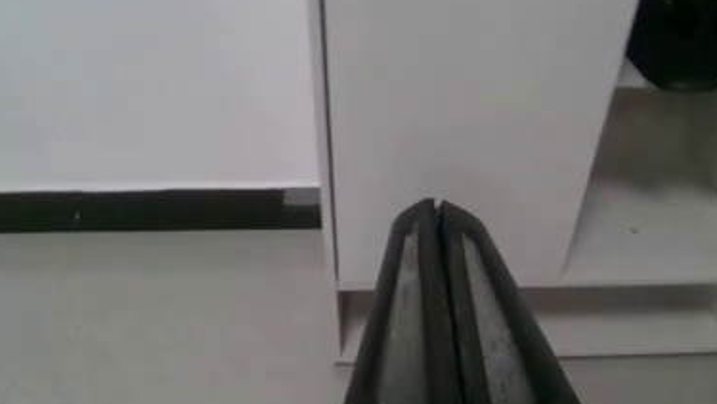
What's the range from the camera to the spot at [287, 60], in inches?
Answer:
29.9 in
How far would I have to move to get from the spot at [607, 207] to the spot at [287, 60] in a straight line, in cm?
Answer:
41.2 cm
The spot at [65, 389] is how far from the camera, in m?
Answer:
0.705 m
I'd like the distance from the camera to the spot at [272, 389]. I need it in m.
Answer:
0.696 m
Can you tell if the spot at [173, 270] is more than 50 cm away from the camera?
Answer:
yes
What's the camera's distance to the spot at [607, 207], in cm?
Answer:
72.4 cm
